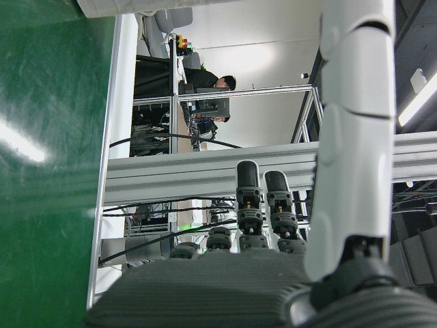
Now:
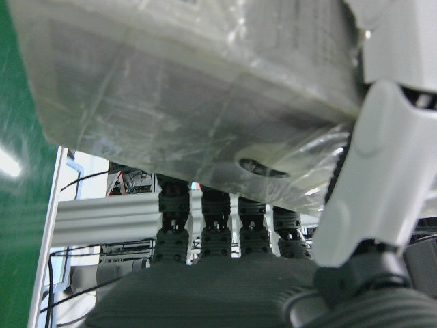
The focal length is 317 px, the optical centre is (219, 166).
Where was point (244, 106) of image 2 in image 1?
out of view
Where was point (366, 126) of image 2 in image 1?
moved
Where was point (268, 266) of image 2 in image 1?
on the gripper
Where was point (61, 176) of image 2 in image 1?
[112, 122]
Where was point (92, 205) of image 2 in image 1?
[134, 163]
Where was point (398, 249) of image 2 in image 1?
on the gripper
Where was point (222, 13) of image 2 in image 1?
out of view
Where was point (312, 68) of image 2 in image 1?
out of view
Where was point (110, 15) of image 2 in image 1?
out of view
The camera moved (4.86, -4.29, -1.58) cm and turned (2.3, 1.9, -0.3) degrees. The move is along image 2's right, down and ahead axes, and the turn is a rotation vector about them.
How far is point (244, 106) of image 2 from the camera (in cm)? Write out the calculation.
Same point in image 1: out of view, so can't triangulate
Depth ~ 8.3 cm
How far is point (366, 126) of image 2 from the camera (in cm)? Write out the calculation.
Same point in image 1: it moved, so can't triangulate
Depth ~ 6.6 cm
